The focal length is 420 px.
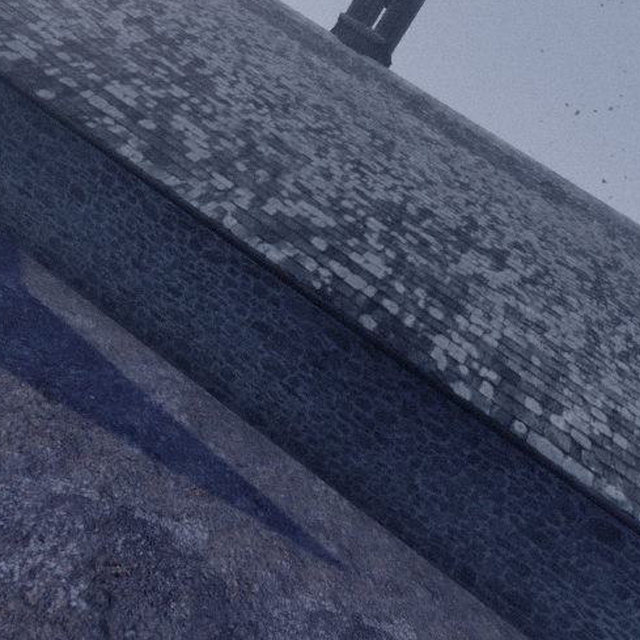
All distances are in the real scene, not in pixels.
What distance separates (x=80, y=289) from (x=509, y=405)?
874 centimetres

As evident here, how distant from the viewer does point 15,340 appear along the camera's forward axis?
6.65 m

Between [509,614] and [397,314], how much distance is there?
577 centimetres

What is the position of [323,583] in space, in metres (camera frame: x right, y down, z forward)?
(0.07, 3.63, 5.93)

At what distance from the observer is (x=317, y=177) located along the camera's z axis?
9483 millimetres

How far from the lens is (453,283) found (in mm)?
8621

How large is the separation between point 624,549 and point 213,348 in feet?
26.6

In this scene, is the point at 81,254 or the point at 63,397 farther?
the point at 81,254

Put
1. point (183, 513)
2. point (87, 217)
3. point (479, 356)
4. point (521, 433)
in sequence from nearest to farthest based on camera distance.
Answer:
point (183, 513) < point (521, 433) < point (479, 356) < point (87, 217)

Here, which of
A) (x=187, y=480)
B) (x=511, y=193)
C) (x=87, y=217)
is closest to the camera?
(x=187, y=480)

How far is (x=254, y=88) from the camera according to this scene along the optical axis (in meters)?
10.8

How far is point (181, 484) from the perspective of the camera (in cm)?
602

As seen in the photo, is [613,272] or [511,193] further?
[511,193]

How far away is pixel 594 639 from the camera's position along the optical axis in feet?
23.7

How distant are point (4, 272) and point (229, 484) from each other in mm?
5782

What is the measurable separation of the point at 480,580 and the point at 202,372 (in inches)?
255

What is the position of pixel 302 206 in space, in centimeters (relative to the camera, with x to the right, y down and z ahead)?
(-34, -242, 879)

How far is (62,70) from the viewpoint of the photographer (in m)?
9.15

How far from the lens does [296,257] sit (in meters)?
7.97

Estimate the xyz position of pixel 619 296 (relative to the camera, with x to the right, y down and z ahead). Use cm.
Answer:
(742, -60, 990)

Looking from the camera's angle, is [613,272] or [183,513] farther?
[613,272]

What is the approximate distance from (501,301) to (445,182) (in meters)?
3.92

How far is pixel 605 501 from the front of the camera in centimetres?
677
